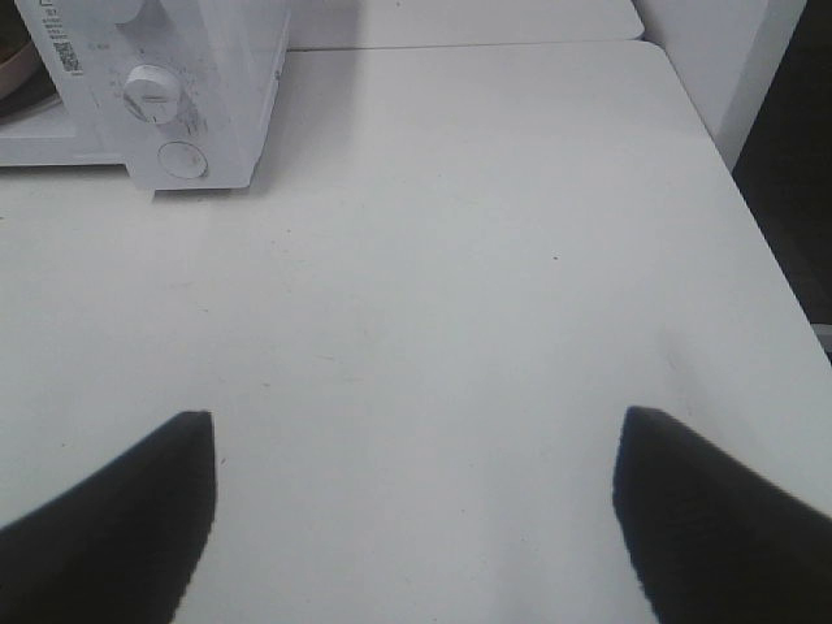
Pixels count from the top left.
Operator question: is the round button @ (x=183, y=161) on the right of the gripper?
no

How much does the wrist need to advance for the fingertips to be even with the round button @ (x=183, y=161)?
40.8 centimetres

